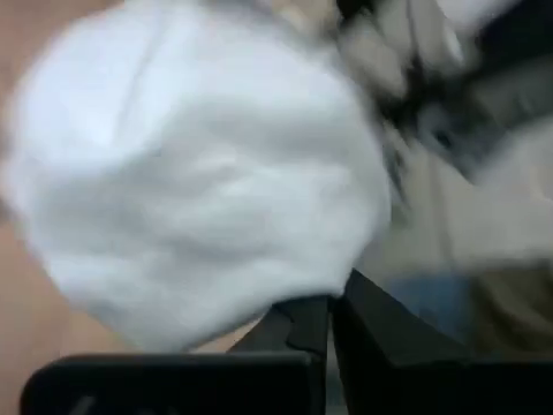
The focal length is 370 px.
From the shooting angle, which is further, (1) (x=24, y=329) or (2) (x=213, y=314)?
(1) (x=24, y=329)

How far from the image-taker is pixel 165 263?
93mm

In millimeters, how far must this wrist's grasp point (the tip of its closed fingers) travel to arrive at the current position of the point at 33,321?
338

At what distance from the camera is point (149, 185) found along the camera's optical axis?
9.1 centimetres

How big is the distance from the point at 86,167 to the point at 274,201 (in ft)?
0.15

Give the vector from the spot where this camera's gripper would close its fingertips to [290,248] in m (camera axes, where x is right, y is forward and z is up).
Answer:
(-0.011, -0.016, 0.010)

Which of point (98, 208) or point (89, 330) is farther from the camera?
point (89, 330)

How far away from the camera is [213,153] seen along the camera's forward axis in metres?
0.09

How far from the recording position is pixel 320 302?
78 mm

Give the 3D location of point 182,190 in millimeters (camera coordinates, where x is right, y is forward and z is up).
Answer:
(-23, 92, 4)

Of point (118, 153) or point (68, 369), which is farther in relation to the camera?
point (118, 153)

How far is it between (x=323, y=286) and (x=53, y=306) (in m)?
0.35

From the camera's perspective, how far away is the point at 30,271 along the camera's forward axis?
0.35 meters

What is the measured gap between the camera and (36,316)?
0.34 meters

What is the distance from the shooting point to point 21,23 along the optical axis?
46.6 centimetres

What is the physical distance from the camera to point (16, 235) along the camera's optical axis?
1.182 feet

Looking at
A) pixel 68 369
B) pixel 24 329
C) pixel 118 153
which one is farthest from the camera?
pixel 24 329

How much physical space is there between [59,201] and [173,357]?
73mm

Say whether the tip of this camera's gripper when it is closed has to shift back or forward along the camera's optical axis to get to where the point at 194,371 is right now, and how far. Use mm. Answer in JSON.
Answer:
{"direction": "back", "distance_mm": 74}

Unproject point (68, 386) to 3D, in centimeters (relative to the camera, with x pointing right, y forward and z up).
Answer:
(-2.0, 3.6, -1.7)

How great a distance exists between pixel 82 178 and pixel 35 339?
1.057 feet

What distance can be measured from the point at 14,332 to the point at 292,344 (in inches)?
14.35

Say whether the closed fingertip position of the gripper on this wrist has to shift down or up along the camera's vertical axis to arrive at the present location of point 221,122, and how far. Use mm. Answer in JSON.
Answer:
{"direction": "up", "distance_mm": 41}

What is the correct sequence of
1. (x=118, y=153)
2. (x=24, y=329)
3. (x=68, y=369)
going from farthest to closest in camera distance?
(x=24, y=329) > (x=118, y=153) > (x=68, y=369)

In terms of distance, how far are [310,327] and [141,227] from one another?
0.163 feet

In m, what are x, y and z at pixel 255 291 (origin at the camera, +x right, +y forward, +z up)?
(-0.005, 0.091, -0.020)

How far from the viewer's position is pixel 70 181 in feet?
0.30
